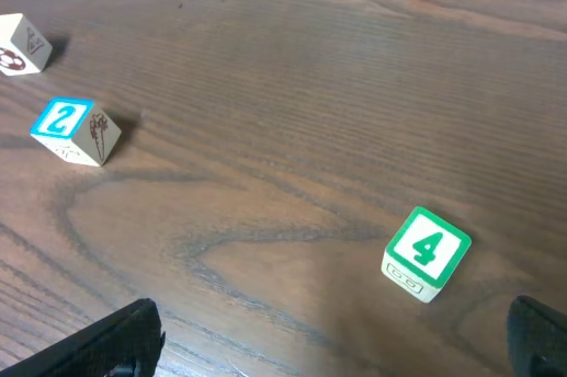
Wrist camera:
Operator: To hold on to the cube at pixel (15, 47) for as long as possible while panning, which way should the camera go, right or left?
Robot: left
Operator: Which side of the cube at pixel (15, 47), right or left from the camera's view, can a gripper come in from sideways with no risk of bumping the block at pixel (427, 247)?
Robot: left
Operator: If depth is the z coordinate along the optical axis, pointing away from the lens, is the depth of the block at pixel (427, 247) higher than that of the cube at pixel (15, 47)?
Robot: no
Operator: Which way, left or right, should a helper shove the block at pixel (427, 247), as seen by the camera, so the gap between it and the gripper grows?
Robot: right
